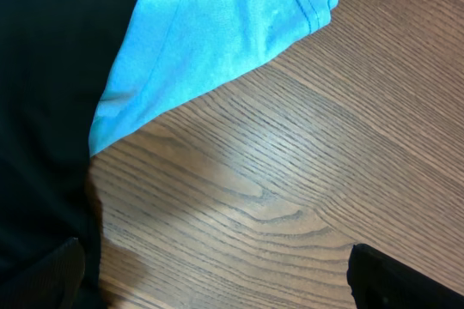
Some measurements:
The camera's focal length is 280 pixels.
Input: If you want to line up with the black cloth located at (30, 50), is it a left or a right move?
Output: Left.
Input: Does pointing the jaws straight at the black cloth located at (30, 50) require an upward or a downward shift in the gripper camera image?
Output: Up.
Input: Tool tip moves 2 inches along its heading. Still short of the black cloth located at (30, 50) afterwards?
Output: Yes.
